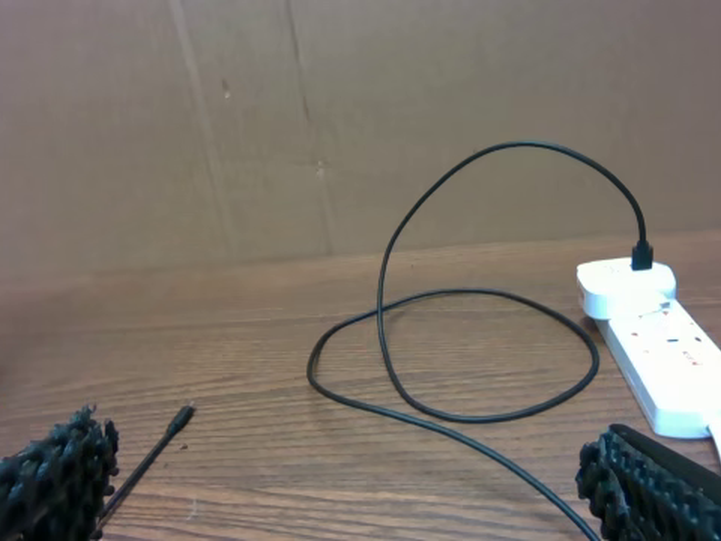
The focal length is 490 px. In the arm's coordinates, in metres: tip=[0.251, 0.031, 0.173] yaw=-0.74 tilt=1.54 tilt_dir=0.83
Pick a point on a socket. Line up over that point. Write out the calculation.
Socket: at (675, 353)
Where the gripper would land: below the image
Offset right in the image ≈ 0.196 m
Offset up in the image ≈ 0.210 m
Image right, in the arm's axes = (cos(yaw), sin(yaw)) = (cos(-0.74), sin(-0.74)) = (0.738, -0.674)
Image up, in the arm's axes = (-sin(yaw), cos(yaw)) = (0.674, 0.738)
Move = offset right × image right + offset up × image up = 0.196 × (0.738, -0.674) + 0.210 × (0.674, 0.738) = (0.286, 0.023) m
Goal = tip + move = (0.251, 0.031) + (0.286, 0.023) = (0.537, 0.054) m
Distance to move = √(0.286² + 0.023²) = 0.287 m
Lined up before moving (within 0.02 m)? 0.287 ≥ 0.02, so no
